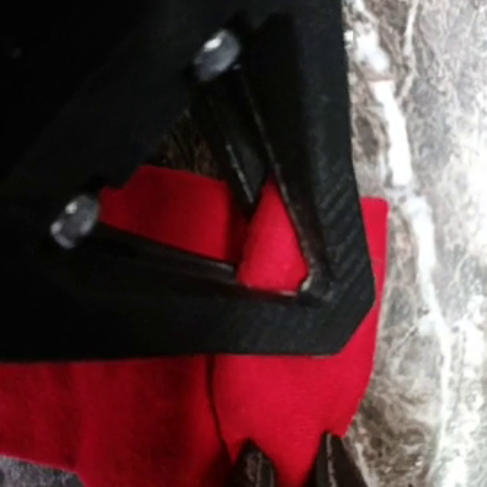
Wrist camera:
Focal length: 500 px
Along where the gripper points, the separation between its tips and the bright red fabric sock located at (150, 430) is 0.01 m.
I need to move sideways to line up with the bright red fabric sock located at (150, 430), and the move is 0.03 m to the left.
